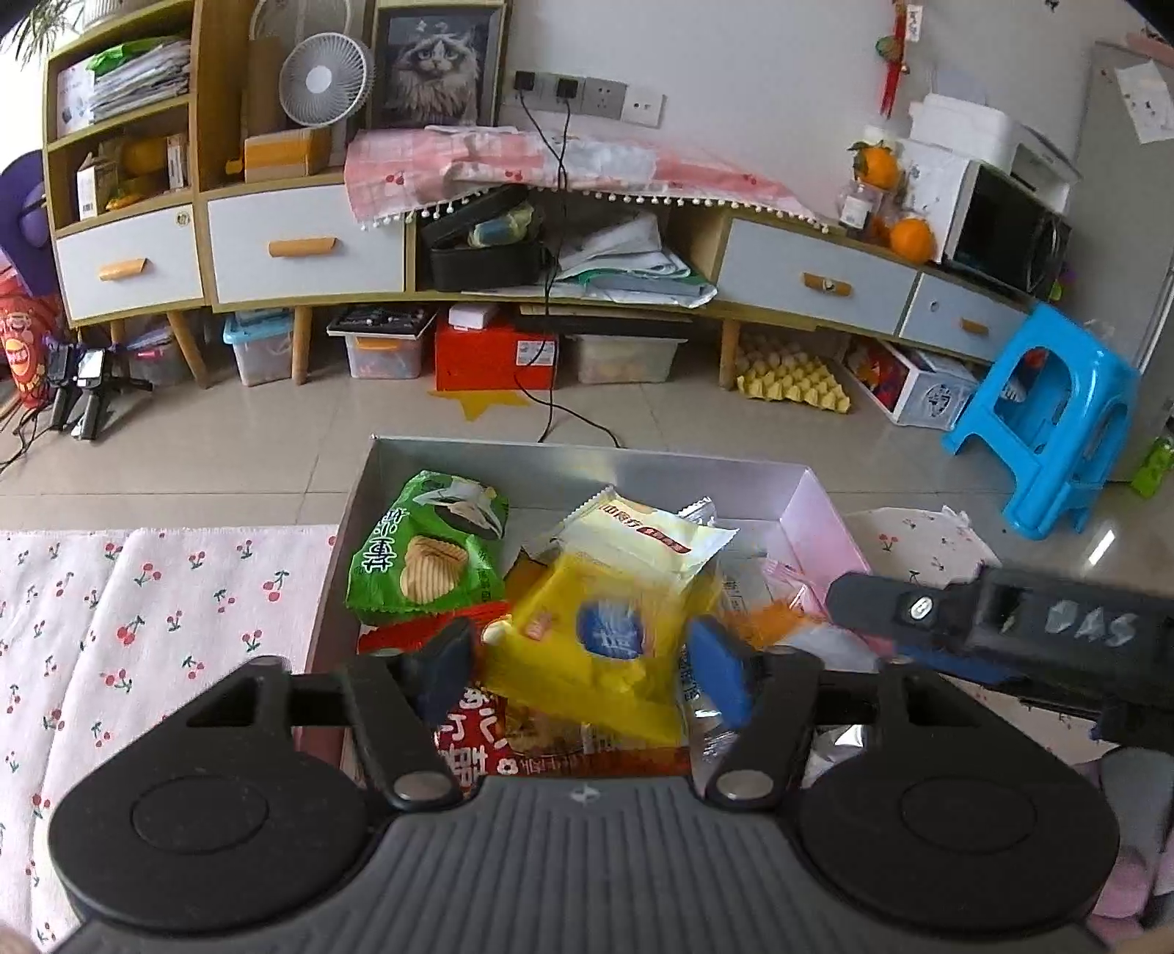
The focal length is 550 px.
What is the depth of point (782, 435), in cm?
103.1
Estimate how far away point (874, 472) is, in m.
0.992
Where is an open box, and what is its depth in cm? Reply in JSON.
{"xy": [588, 458], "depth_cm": 28.7}
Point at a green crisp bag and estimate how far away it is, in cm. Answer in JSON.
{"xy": [426, 550], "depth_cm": 19.0}
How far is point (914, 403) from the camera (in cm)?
112.7
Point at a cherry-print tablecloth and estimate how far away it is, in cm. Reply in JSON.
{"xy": [147, 624], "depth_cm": 20.2}
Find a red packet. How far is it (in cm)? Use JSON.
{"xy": [478, 742], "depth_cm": 13.9}
